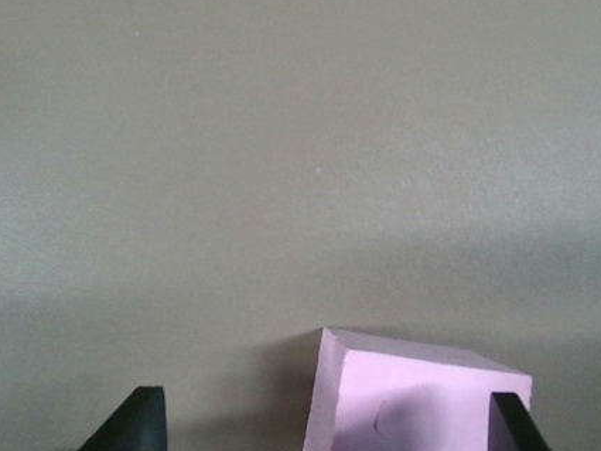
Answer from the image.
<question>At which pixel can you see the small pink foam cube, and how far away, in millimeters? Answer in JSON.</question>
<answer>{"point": [402, 438], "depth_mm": 165}</answer>
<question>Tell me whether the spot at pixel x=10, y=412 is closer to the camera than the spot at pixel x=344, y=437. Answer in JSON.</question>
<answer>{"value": false}</answer>
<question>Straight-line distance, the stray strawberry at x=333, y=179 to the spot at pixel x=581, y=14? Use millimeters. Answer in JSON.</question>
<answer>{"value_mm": null}</answer>
